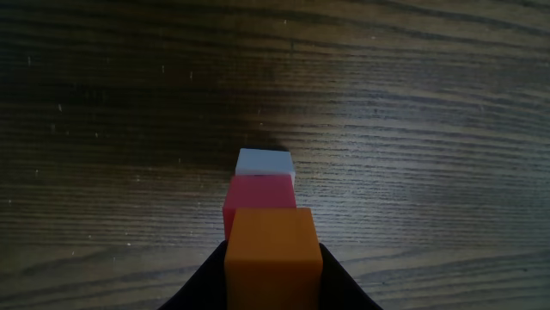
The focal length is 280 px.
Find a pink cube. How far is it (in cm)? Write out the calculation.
Location: (256, 190)
Endpoints: (223, 208), (295, 201)
Span in the image = sqrt((295 - 223)^2 + (208 - 201)^2) = 72 px
Physical span: about 2.6 cm
Depth = focal length * physical span / span in the image = 280 * 2.6 / 72 = 10.1 cm
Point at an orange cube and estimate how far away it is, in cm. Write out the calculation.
Location: (273, 261)
Endpoints: (225, 259), (321, 259)
Span in the image = 321 - 225 = 96 px
Physical span: about 2.7 cm
Depth = focal length * physical span / span in the image = 280 * 2.7 / 96 = 7.9 cm
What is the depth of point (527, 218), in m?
0.164
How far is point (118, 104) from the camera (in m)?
0.134
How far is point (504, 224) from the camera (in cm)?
16.5
